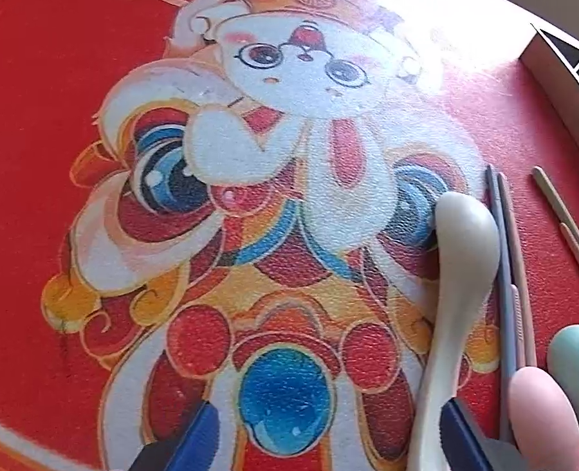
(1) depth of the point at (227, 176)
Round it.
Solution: Approximately 18 cm
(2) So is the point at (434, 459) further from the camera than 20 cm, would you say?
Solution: Nope
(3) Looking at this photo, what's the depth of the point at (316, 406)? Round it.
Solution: Approximately 13 cm
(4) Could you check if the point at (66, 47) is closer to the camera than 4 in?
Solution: Nope
